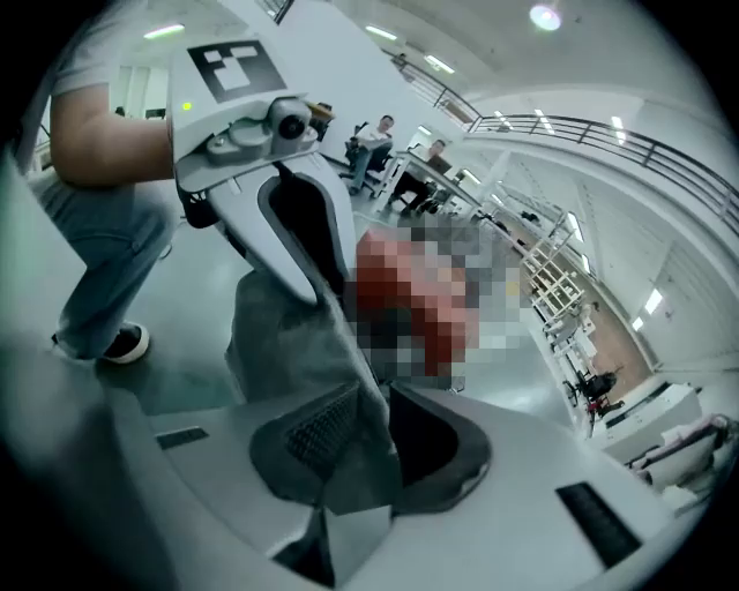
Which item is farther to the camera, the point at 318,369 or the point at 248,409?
the point at 318,369

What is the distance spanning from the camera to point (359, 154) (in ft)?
5.292

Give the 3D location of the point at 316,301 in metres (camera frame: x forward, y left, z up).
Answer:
(0.112, 0.035, -0.003)

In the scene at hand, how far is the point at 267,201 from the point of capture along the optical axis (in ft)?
0.313

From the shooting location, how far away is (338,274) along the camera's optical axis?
12.0 cm

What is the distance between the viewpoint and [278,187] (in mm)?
105

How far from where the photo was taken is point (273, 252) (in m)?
0.095

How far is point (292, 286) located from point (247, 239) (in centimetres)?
3.9

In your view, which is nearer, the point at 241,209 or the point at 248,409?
the point at 248,409

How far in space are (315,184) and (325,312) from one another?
0.312 ft

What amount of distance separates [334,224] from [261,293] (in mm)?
79

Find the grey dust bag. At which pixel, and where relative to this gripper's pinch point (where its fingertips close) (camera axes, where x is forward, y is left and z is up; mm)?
[289,334], offset (9, 49, 27)

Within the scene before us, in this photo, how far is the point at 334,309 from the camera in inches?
4.33

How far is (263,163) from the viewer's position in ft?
0.295

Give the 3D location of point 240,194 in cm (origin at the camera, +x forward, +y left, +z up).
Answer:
(8.3, 7.8, 6.2)

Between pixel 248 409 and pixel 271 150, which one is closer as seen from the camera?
pixel 248 409

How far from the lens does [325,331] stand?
4.26 inches

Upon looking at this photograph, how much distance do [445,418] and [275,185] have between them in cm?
15.8
